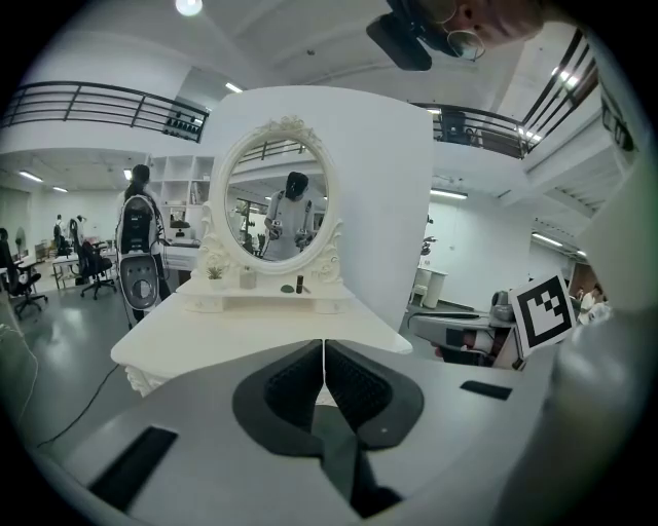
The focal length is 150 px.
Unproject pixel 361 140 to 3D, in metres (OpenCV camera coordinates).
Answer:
(0.246, -0.847, 0.893)

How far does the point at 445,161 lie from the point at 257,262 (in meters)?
3.212

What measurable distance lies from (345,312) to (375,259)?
402mm

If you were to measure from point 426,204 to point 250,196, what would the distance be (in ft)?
3.176

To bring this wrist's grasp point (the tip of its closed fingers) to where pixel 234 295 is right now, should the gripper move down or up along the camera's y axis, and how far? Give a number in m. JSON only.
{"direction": "down", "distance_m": 0.068}

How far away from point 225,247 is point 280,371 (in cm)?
66.0

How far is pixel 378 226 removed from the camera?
2.980ft

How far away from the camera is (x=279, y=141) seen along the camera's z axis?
1.888 ft

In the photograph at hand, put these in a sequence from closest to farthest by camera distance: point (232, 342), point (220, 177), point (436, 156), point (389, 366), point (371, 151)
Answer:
point (389, 366), point (232, 342), point (220, 177), point (371, 151), point (436, 156)

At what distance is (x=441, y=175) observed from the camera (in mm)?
2408

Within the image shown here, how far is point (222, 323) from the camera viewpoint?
1.578 ft

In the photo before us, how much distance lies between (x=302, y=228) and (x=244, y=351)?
0.547 m

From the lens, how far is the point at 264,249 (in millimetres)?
678

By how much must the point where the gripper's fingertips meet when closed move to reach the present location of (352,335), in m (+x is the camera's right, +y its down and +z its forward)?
(0.090, 0.217, 0.431)

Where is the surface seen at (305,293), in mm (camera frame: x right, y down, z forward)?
(-83, 128, 639)

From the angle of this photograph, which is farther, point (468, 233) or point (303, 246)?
point (468, 233)

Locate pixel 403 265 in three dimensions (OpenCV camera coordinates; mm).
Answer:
(484, 17, 906)

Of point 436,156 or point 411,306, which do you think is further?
point 411,306

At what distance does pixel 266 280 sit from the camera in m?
0.656

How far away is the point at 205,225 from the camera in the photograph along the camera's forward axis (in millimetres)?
537

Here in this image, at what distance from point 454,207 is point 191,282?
14.784ft

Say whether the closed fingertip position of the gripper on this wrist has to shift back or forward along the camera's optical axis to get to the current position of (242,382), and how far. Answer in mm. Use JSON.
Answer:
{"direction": "back", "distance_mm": 57}

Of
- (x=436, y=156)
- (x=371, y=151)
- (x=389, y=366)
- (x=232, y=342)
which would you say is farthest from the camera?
(x=436, y=156)

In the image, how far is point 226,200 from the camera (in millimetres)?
569

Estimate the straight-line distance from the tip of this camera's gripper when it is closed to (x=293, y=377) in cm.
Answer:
4.6

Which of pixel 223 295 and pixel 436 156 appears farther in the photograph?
pixel 436 156

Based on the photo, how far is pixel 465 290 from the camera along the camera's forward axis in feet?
9.420
